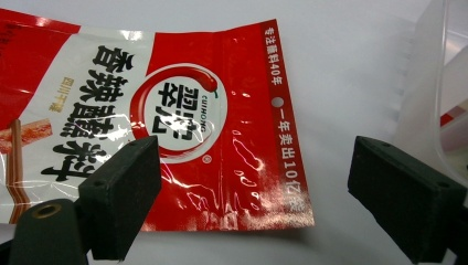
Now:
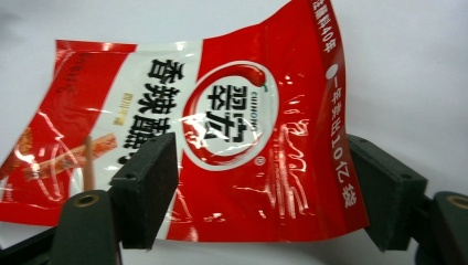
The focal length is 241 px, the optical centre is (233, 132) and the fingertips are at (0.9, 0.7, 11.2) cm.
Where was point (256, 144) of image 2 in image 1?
[204, 143]
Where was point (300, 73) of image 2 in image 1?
[250, 92]
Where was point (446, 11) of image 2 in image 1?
[361, 44]
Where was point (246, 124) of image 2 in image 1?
[196, 124]
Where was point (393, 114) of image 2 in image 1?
[318, 123]
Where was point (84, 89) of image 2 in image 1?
[12, 67]
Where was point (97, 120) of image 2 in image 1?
[28, 103]
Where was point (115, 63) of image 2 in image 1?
[53, 42]
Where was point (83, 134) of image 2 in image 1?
[9, 116]
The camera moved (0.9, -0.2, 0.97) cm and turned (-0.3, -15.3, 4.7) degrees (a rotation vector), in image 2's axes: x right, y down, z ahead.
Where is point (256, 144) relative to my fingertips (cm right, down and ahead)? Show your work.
In image 1: (204, 143)
Lens distortion: small, but the point shifts too little to triangulate reliably
Depth by eye ≈ 14.1 cm
Right of the camera = (x − centre x) × depth ÷ focal length = (256 − 233) × 14.1 ÷ 241 = 1.3 cm
Down from the camera = (y − centre y) × depth ÷ focal length = (144 − 132) × 14.1 ÷ 241 = 0.7 cm
Offset = (right, down, depth) − fingertips = (1.3, 0.7, 14.1) − (0.9, 0.7, 11.2) = (0.4, 0.0, 2.9) cm
Between the fingers? no
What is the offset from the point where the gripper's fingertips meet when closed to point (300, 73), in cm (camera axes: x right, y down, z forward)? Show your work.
In image 1: (250, 92)
Lens distortion: too large to triangulate
Depth by eye ≈ 15.8 cm
Right of the camera = (x − centre x) × depth ÷ focal length = (300 − 233) × 15.8 ÷ 241 = 4.4 cm
Down from the camera = (y − centre y) × depth ÷ focal length = (73 − 132) × 15.8 ÷ 241 = -3.9 cm
Offset = (right, down, depth) − fingertips = (4.4, -3.9, 15.8) − (0.9, 0.7, 11.2) = (3.5, -4.6, 4.6) cm
Between the fingers? no
